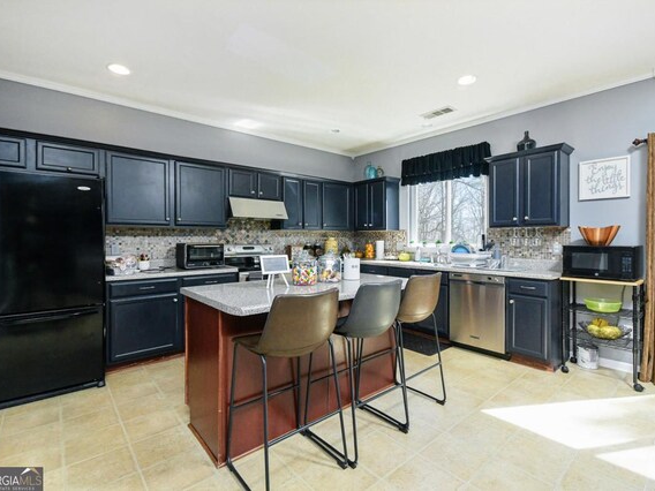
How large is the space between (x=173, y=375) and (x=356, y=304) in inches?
87.5

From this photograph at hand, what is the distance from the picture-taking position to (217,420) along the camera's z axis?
6.60 feet

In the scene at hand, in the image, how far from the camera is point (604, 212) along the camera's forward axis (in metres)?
3.36

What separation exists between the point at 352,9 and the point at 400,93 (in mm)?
1483

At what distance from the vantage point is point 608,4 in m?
2.19

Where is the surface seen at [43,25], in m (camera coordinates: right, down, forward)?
(-2.00, -1.55, 2.56)

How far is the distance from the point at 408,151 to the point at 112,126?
3.85 m

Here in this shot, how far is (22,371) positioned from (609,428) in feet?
13.8

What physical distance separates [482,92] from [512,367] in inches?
110

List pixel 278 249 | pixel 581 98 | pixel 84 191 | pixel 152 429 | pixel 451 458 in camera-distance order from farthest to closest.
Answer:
1. pixel 278 249
2. pixel 581 98
3. pixel 84 191
4. pixel 152 429
5. pixel 451 458

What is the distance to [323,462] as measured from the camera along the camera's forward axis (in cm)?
201

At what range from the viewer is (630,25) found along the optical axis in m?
2.41

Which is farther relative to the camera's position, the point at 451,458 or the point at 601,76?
the point at 601,76

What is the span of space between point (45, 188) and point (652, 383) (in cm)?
522

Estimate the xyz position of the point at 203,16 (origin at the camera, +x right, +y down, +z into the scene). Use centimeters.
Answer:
(-84, -156, 243)

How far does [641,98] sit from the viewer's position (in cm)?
315

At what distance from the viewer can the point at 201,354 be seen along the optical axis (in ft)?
7.29

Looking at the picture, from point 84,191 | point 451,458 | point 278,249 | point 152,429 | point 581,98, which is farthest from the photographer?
point 278,249

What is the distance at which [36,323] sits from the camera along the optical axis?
9.16 feet

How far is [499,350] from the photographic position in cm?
359

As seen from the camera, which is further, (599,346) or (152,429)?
(599,346)

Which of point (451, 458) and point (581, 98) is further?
point (581, 98)

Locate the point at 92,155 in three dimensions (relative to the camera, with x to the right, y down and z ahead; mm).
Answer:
(-2242, -867, 3462)
